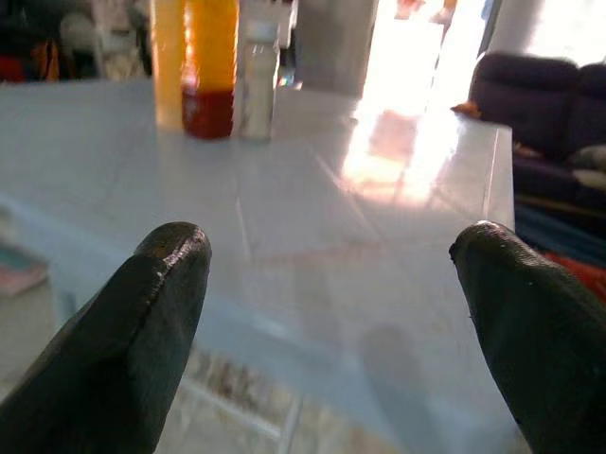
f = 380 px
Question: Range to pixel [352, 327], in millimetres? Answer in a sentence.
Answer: Along the camera's viewing axis, pixel [352, 327] is 194 millimetres out.

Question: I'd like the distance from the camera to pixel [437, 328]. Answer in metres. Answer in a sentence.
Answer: The z-distance from the camera to pixel [437, 328] is 0.201 metres.

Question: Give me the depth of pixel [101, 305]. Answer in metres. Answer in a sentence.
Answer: From the lens, pixel [101, 305] is about 0.063 metres away.

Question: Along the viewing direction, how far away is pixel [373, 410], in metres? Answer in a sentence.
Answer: Along the camera's viewing axis, pixel [373, 410] is 0.171 metres out.

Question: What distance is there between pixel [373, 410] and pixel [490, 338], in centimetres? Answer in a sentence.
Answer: The direct distance between pixel [373, 410] and pixel [490, 338] works out to 10.3 centimetres.

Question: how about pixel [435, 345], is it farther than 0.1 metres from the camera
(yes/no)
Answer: Yes

